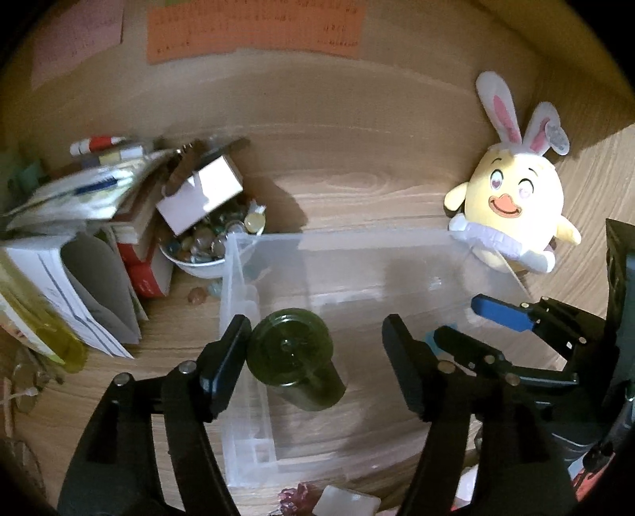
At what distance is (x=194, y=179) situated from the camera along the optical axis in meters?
0.170

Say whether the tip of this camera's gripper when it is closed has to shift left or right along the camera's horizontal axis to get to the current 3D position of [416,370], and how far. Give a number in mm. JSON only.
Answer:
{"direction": "right", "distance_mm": 36}

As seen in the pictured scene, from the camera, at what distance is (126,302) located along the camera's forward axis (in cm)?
16.0

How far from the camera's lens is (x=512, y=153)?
215 mm

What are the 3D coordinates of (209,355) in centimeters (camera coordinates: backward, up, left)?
(-8.4, -3.9, 4.2)

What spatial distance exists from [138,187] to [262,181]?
0.143m

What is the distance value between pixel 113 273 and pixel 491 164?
0.430 meters

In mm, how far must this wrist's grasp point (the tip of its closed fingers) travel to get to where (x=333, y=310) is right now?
100

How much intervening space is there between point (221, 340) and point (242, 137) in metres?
0.206

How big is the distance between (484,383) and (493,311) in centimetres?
11.3

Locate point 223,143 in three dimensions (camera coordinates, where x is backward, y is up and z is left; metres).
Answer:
(-0.219, 0.117, 0.096)

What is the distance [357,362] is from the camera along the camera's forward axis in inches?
7.63

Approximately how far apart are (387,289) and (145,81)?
33.3 cm

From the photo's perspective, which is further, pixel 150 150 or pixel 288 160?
pixel 288 160

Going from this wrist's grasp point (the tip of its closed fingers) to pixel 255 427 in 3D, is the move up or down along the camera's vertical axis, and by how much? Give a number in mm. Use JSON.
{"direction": "down", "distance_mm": 81}

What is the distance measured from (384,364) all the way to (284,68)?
0.945 ft

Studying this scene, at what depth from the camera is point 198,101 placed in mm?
180

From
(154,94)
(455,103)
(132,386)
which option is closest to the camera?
(132,386)

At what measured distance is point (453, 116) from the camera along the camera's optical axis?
247 mm

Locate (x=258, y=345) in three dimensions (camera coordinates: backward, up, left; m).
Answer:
(-0.105, -0.041, 0.027)

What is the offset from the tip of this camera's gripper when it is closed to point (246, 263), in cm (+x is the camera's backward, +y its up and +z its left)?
(-5.8, 2.9, 5.6)

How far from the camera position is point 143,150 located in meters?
0.154

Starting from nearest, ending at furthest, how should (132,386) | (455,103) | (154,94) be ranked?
(132,386)
(154,94)
(455,103)

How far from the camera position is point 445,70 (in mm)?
199

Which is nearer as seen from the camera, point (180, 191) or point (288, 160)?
point (180, 191)

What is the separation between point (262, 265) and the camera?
0.197 m

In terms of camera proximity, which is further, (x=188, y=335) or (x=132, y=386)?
(x=188, y=335)
